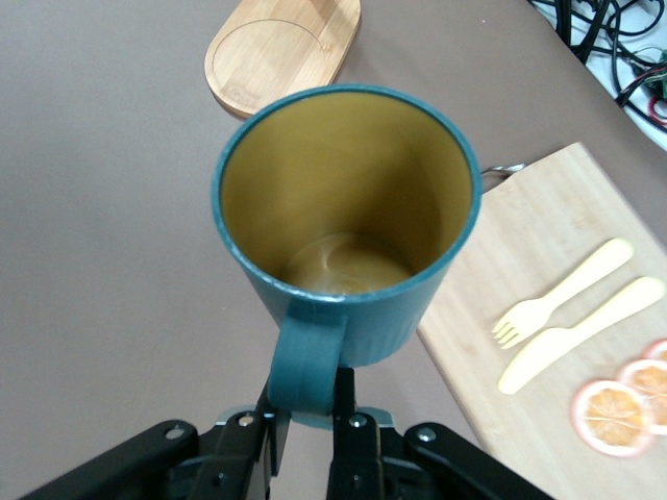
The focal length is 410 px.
Question: In terms of the image's left and right, which way does the handle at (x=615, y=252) go to reach the cup?
Answer: left

Question: With the camera as the reference point, is the cup farther or closer than the handle?
Answer: closer

Question: Is the cup too wide relative to a 100 mm gripper opening? True or false?
Answer: false

